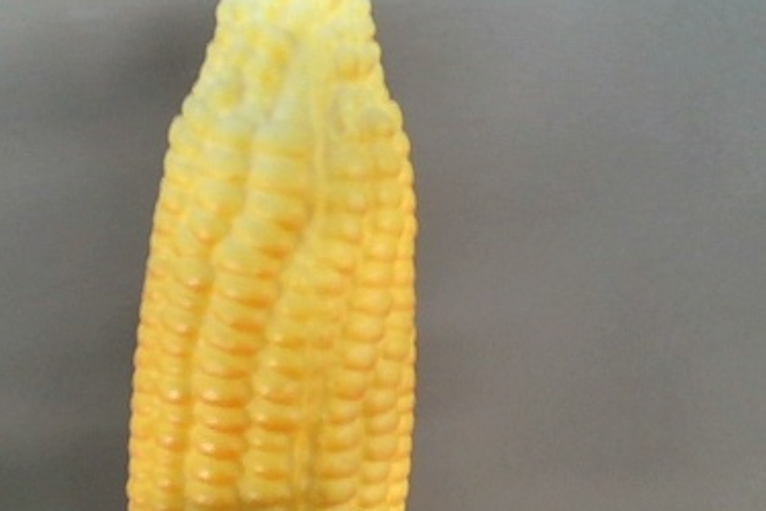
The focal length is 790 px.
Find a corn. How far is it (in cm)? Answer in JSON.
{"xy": [270, 426], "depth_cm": 11.6}
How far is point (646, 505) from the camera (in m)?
0.264
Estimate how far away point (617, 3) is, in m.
0.205
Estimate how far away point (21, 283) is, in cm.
25.1
